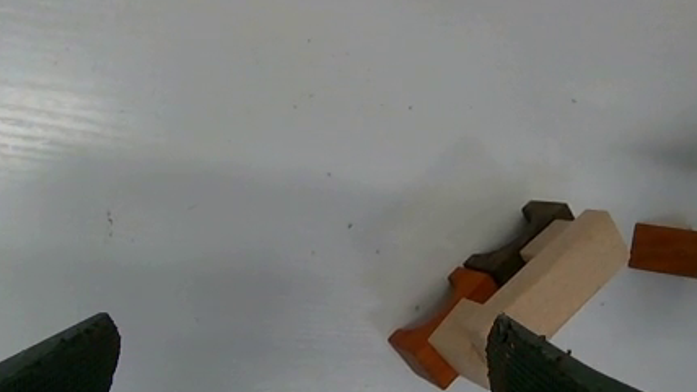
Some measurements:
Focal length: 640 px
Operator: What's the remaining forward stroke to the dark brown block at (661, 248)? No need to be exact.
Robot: 18 centimeters
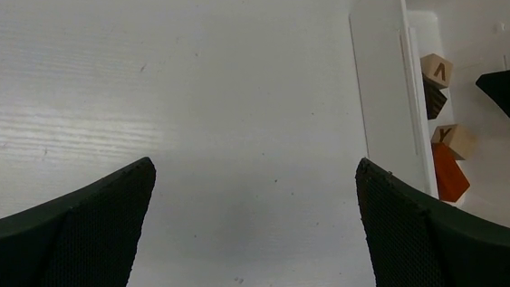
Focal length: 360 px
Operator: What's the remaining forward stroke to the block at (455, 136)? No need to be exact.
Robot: 15 centimeters
